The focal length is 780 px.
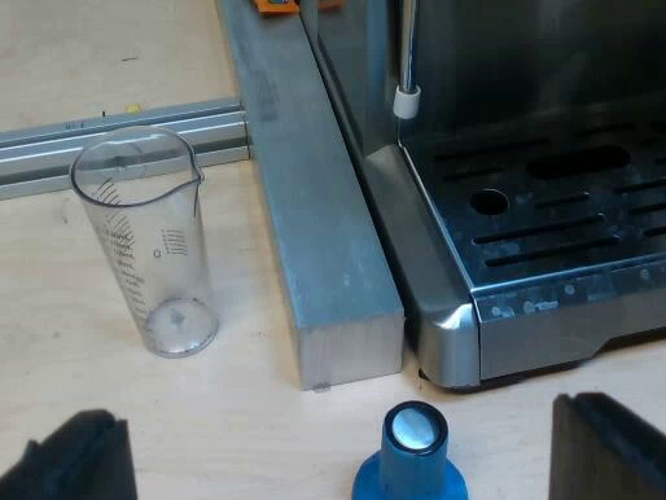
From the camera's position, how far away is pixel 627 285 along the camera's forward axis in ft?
1.185

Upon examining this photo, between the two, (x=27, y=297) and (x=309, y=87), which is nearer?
(x=27, y=297)

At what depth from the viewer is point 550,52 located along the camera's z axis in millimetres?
419

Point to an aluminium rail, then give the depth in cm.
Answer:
[26,156], 47.9 cm

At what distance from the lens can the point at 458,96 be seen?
0.422 metres

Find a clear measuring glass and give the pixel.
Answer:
[150, 241]

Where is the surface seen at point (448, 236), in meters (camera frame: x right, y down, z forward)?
(0.056, -0.007, 0.380)

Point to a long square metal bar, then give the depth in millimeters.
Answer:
[311,202], 407 millimeters

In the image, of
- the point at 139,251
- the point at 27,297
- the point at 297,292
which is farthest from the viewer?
the point at 27,297

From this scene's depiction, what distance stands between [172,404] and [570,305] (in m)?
0.195

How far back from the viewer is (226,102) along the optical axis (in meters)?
0.507

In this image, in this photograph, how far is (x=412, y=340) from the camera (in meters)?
0.378

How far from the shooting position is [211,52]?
598 millimetres

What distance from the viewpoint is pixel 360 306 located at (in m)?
0.358

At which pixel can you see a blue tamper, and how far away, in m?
(411, 487), 0.304 m

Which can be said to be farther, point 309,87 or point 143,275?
point 309,87

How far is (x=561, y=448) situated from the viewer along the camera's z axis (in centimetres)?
11.5

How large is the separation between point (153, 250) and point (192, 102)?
0.240 metres

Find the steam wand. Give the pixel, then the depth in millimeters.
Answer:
[407, 48], 386 millimeters

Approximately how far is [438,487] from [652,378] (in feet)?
0.462

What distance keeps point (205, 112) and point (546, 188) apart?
0.221 meters

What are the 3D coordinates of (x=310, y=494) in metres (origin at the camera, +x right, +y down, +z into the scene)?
(-0.010, 0.110, 0.349)
